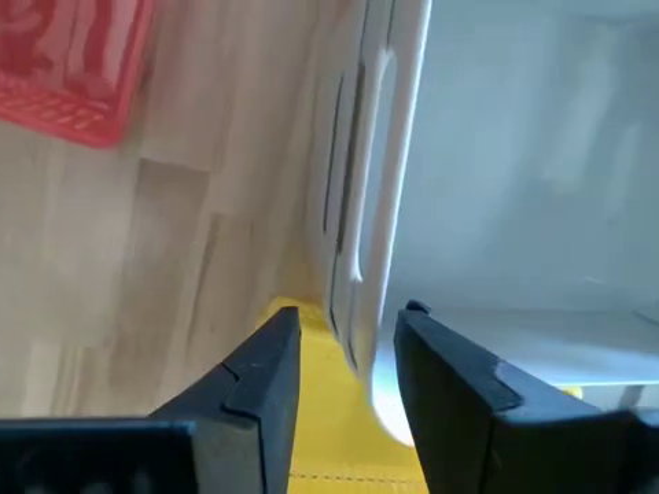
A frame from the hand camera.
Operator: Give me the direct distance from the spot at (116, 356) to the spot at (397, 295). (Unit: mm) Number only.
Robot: 177
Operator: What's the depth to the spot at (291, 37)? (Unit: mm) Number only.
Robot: 253
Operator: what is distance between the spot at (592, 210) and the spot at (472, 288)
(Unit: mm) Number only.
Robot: 92
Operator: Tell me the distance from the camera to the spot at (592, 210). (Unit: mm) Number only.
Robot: 293
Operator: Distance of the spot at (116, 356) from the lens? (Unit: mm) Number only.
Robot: 266
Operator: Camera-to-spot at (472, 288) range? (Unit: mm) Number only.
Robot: 288
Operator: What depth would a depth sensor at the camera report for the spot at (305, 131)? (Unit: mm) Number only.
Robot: 271
